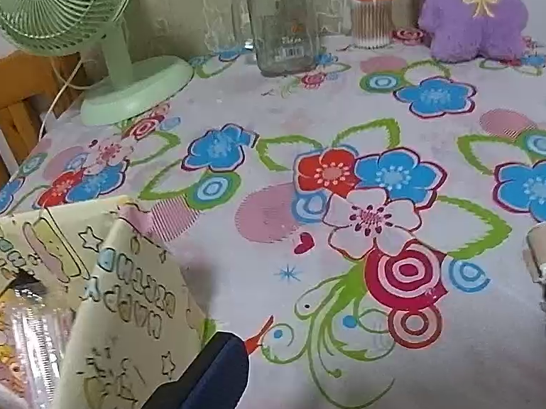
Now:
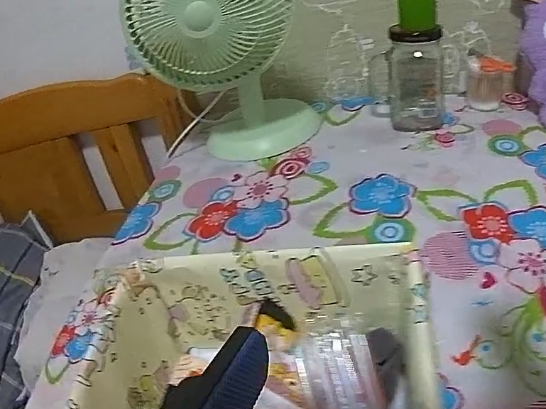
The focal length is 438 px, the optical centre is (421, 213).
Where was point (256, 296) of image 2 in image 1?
[13, 268]
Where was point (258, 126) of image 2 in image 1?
[125, 87]
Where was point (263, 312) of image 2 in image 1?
[15, 286]
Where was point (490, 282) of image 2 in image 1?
[306, 245]
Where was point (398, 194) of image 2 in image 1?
[236, 145]
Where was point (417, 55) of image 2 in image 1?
out of view
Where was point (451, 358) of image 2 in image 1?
hidden
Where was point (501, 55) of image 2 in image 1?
out of view
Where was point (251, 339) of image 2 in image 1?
on the gripper
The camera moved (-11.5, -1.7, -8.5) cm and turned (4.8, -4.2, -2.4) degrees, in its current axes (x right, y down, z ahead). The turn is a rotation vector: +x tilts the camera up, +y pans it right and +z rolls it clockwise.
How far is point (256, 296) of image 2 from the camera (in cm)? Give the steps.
In image 1: (13, 268)
Lens distortion: too large to triangulate
Depth by eye ~ 26.5 cm
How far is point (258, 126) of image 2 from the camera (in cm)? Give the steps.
In image 1: (125, 87)
Lens distortion: too large to triangulate
Depth by eye ~ 58.4 cm
